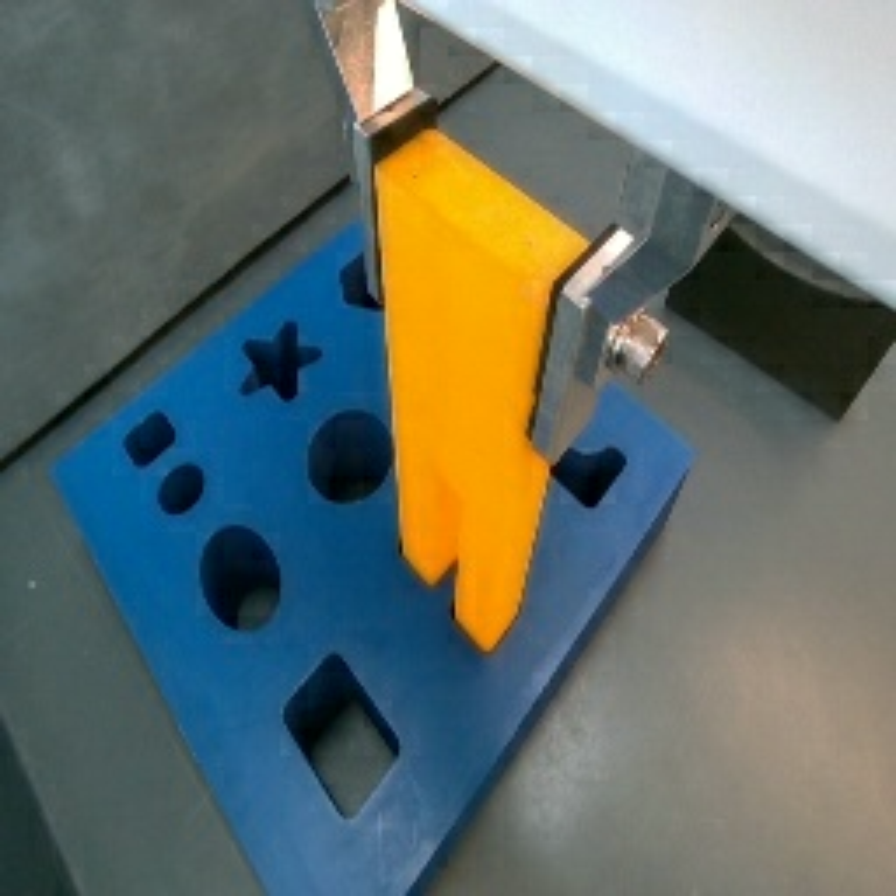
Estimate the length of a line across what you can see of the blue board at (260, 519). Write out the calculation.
Real size ≈ 23.9 cm
Edges: (109, 421), (540, 702)
Apparent size = √((540 − 109)² + (702 − 421)²) = 515 px
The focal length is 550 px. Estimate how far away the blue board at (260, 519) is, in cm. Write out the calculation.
Depth = focal length × real size ÷ apparent size = 550 × 23.9 ÷ 515 = 25.5 cm
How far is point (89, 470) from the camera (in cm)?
27.2
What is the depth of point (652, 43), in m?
0.070
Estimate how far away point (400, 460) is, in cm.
19.6
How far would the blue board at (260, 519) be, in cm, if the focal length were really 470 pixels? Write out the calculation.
Depth = focal length × real size ÷ apparent size = 470 × 23.9 ÷ 515 = 21.8 cm
